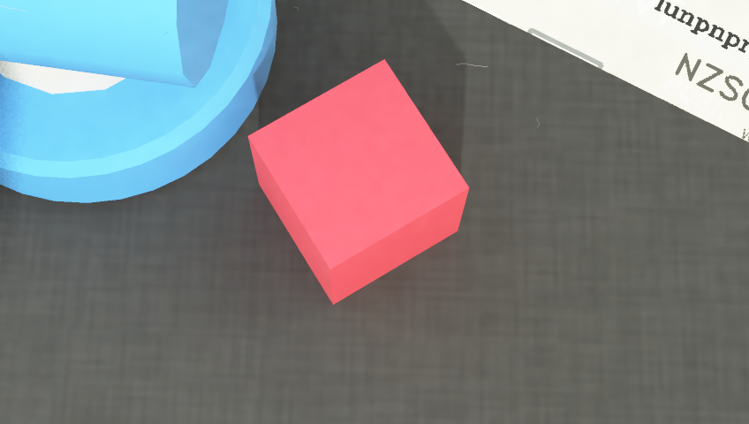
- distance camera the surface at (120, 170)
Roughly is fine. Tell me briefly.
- Seen from the camera, the surface at (120, 170) lies at a depth of 16 inches.
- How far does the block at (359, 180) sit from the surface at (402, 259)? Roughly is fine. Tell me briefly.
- From the surface at (402, 259) to the block at (359, 180) it is 2 inches.
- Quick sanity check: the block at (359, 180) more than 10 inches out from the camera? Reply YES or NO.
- YES.
